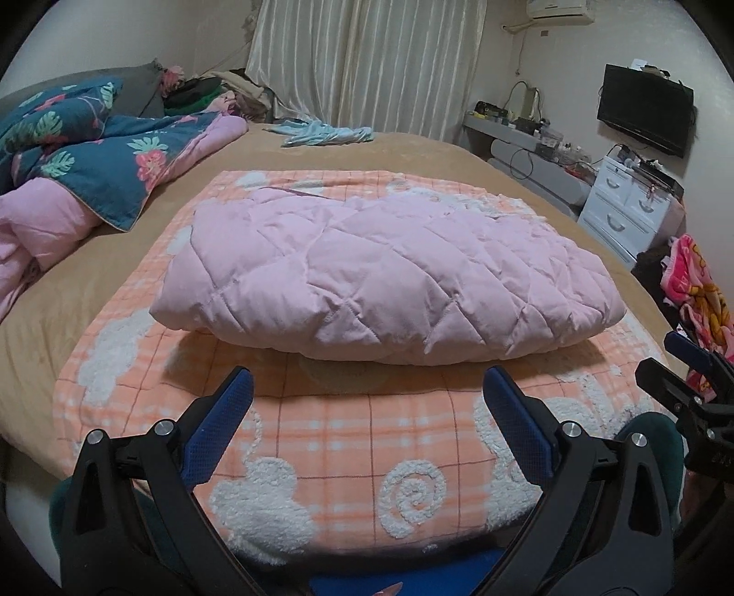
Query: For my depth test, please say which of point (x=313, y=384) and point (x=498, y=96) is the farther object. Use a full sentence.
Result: Of the two, point (x=313, y=384) and point (x=498, y=96), the farther is point (x=498, y=96).
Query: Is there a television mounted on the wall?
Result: Yes, a black television is mounted on the wall on the right.
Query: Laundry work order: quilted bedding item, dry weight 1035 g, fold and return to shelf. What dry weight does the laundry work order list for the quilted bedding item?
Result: The work order lists a dry weight of 1035 g.
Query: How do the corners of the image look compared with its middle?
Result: Darker, with black vignetting
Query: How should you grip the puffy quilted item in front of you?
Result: Pinch a fold of fabric gently
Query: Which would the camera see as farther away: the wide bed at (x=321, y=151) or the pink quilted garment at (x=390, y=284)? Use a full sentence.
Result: In this photo, of the wide bed at (x=321, y=151) and the pink quilted garment at (x=390, y=284), the more distant one is the wide bed.
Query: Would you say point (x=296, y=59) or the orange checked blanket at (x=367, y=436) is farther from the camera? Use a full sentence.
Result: Out of point (x=296, y=59) and the orange checked blanket at (x=367, y=436), the one further from the camera is point (x=296, y=59).
